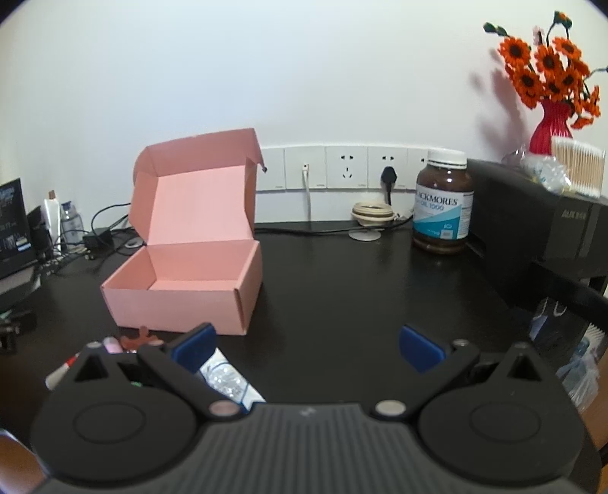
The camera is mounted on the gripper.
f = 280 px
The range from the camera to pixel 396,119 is 0.51m.
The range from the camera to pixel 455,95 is 0.47m.
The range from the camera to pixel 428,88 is 0.47m.
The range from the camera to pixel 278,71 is 0.48m.
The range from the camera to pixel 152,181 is 0.37m.
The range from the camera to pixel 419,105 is 0.49m.
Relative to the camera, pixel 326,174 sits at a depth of 0.57m.
